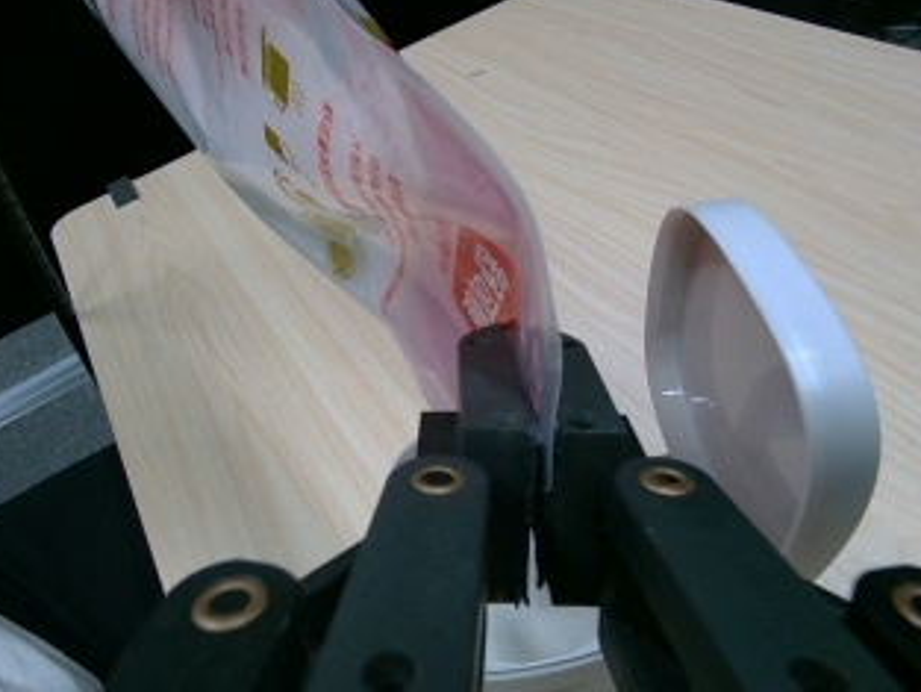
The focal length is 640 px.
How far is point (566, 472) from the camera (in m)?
0.079
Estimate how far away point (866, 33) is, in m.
1.512
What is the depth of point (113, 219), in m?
0.524
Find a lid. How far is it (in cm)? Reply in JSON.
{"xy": [810, 466], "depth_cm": 10.0}
